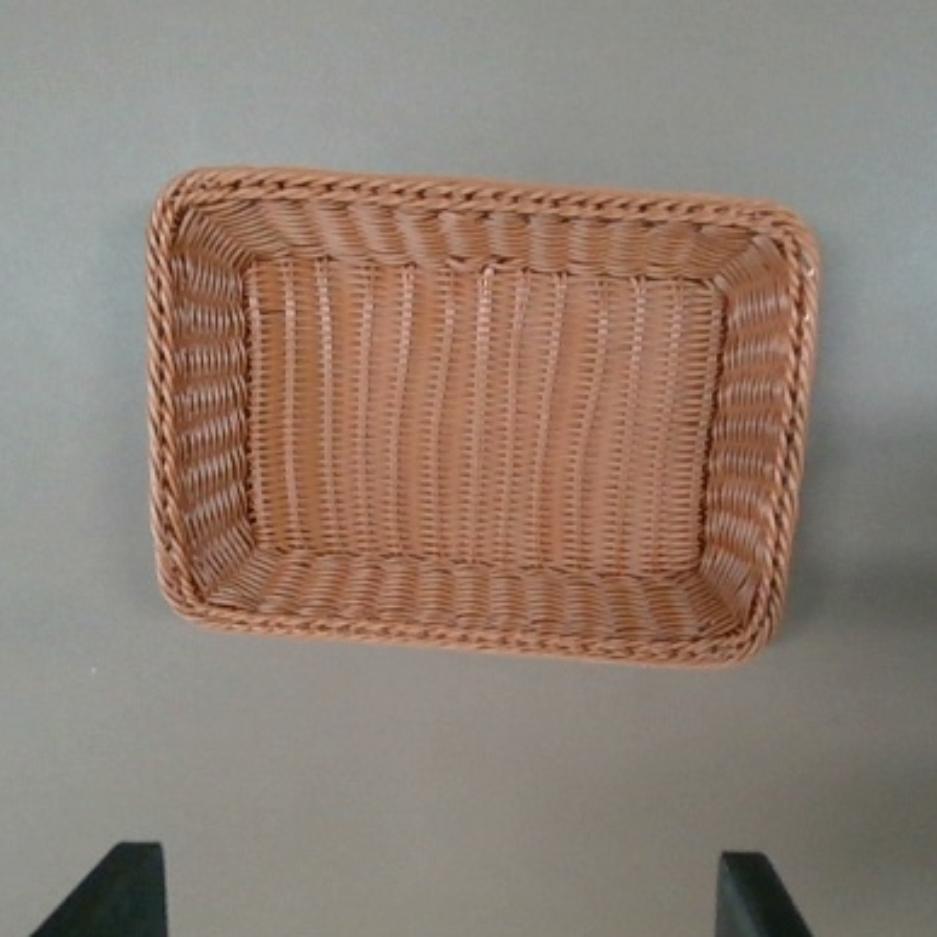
How wide is the orange basket from the gripper's point of view? Answer: 243 millimetres
Could you tell me how long the orange basket is in the real world? Answer: 343 millimetres
